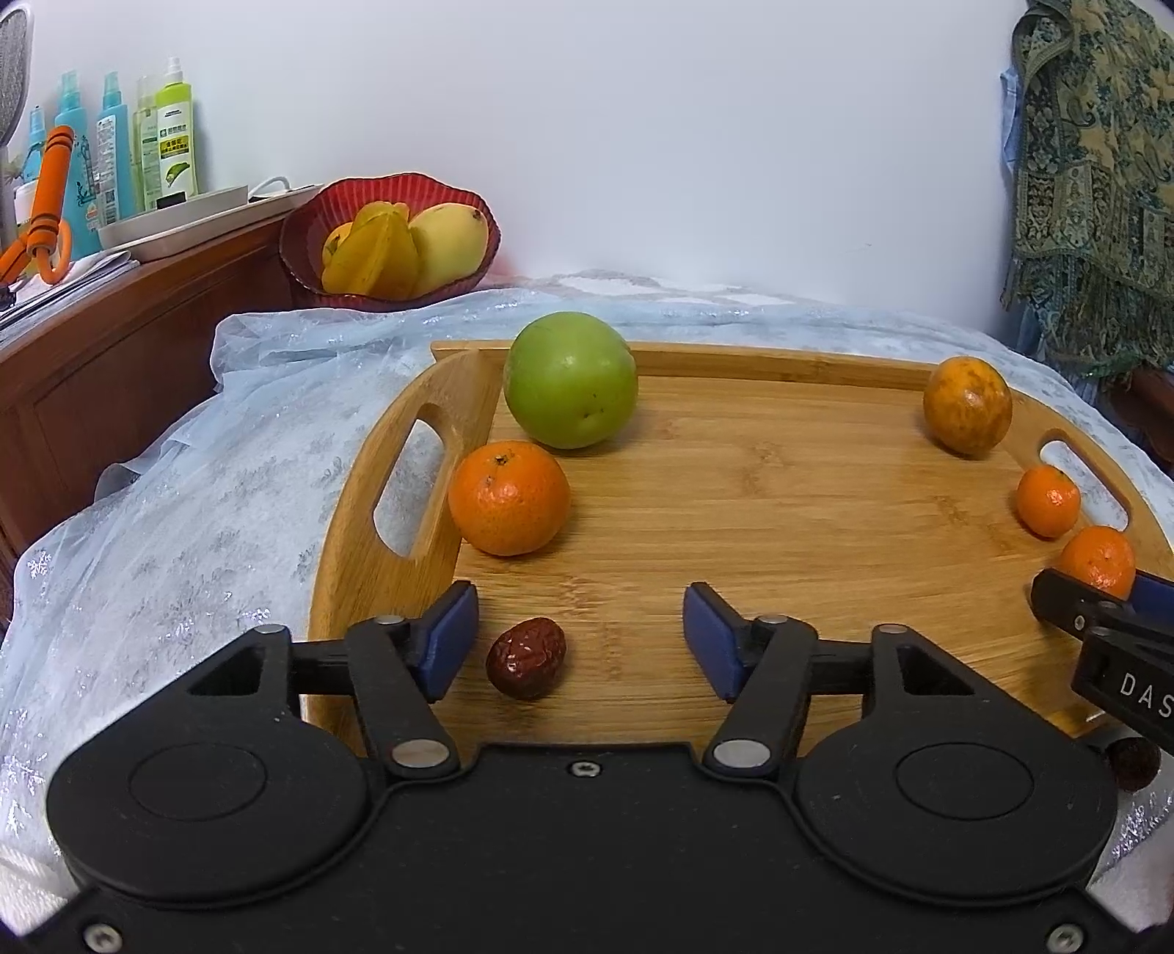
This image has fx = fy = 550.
Query: Compared with the red date, is the mandarin at (508, 497) the object that calls for a wider grip from the robot hand?
Result: yes
Query: False or true: the mandarin at (508, 497) is not larger than the red date in real life?
Result: false
Query: If I tell someone to run a cable straight from the camera to one object, which needs more cable, the red date or the green apple?
Result: the green apple
